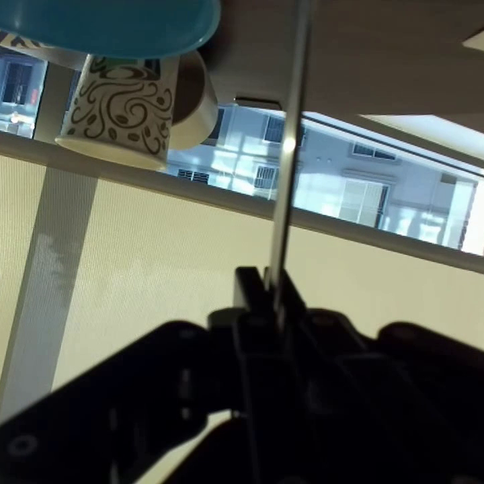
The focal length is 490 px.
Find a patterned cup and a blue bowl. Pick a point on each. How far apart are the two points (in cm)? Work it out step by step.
Patterned cup: pixel (116, 126), depth ≈ 33.4 cm
Blue bowl: pixel (134, 29), depth ≈ 26.7 cm
Gap in the image plane ≈ 4.1 cm
Depth gap = 33.4 - 26.7 = 6.7 cm
Straight-line distance = sqrt(gap in the image plane^2 + depth gap^2) = sqrt(4.1^2 + 6.7^2) = 7.9 cm
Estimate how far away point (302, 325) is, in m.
0.128
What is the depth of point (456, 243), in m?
1.336
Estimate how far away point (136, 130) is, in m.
0.338
